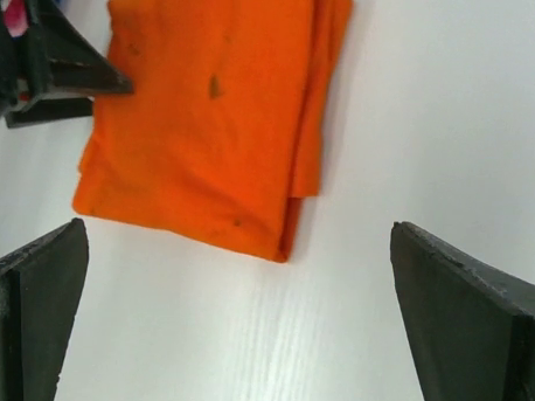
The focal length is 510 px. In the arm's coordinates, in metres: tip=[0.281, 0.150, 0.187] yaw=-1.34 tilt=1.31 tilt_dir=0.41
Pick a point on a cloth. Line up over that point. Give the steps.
Cloth: at (201, 161)
Spot straight below the gripper: (412, 296)
Error right in the image ≈ -0.140 m
Error up in the image ≈ 0.106 m
Image right, in the arm's axes = (cos(yaw), sin(yaw)) = (cos(-1.34), sin(-1.34)) = (0.229, -0.973)
Image up, in the arm's axes = (-sin(yaw), cos(yaw)) = (0.973, 0.229)
Move = error right * image right + error up * image up = -0.140 * (0.229, -0.973) + 0.106 * (0.973, 0.229) = (0.071, 0.160) m
Target = tip + move = (0.281, 0.150) + (0.071, 0.160) = (0.352, 0.310) m
Distance to move = sqrt(0.071^2 + 0.160^2) = 0.175 m
Lined up already (within 0.02 m)? 0.175 >= 0.02, so no
